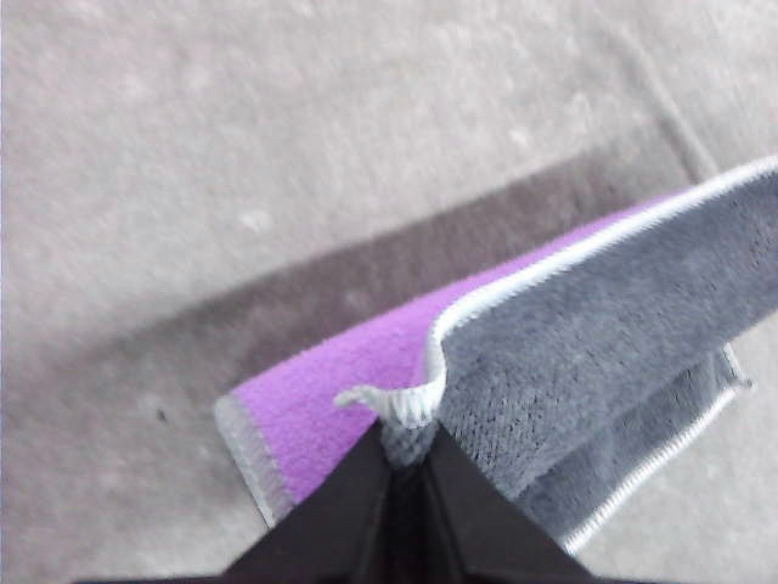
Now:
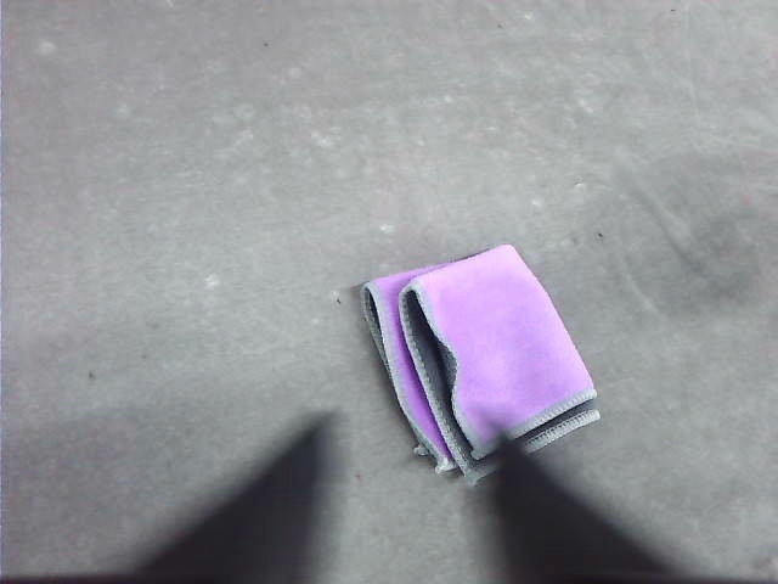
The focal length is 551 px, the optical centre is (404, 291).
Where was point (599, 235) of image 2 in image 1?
[612, 192]
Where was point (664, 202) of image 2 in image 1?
[687, 123]
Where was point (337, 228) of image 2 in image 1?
[140, 231]
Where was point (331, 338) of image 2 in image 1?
[154, 514]
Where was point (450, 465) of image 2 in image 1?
out of view
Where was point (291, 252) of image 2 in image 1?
[26, 311]
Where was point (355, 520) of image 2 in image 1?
out of view
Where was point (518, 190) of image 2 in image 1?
[489, 113]
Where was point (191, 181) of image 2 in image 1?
out of view
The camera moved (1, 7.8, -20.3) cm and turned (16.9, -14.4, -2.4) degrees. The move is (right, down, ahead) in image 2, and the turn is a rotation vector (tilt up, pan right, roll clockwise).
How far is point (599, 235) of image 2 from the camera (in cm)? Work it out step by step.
In image 1: (612, 192)
Lens distortion: small
Without the rotation = (612, 192) rotated by (-16.9, 14.4, 2.4) degrees = (790, 368)
Disparity in x = 790 - 599 = 191 px
Pixels from centre = 790 - 404 = 386 px
Depth = (focal length * move right - pixels from centre * move ahead) / disparity = (551 * 1 - 386 * (-20.3)) / 191 = (551 - (-7835.8)) / 191 = 8386.8 / 191 = 43.9 cm
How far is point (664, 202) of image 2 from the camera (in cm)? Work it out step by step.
In image 1: (687, 123)
Lens distortion: small
Without the rotation = (687, 123) rotated by (-16.9, 14.4, 2.4) degrees = (878, 293)
Disparity in x = 878 - 664 = 214 px
Pixels from centre = 878 - 404 = 474 px
Depth = (focal length * move right - pixels from centre * move ahead) / disparity = (551 * 1 - 474 * (-20.3)) / 214 = (551 - (-9622.2)) / 214 = 10173.2 / 214 = 47.5 cm
